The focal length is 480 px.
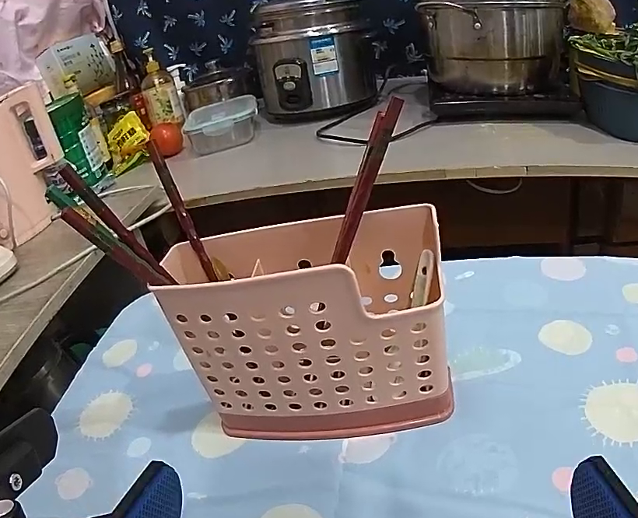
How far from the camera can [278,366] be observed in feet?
1.032

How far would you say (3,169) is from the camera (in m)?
0.656

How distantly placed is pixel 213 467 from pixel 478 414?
0.673ft

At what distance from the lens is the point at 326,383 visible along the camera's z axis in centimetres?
31.6

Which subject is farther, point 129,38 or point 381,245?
point 129,38

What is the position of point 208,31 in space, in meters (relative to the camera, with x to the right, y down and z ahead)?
(-0.308, -0.617, 1.176)

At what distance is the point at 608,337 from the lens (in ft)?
1.167

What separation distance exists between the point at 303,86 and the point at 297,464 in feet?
2.487

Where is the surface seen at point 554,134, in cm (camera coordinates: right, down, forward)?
(38.1, -22.0, 71.8)

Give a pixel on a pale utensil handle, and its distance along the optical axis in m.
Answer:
(421, 276), 0.325 m

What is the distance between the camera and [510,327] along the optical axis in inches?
15.55

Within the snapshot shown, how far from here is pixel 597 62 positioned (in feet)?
2.079

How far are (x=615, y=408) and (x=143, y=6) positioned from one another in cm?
137.5

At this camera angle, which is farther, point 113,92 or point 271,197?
point 113,92

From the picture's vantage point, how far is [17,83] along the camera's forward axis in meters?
0.884

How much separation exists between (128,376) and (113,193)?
43.2 centimetres

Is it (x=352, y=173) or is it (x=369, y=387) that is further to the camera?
(x=352, y=173)

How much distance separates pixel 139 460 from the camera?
0.358m
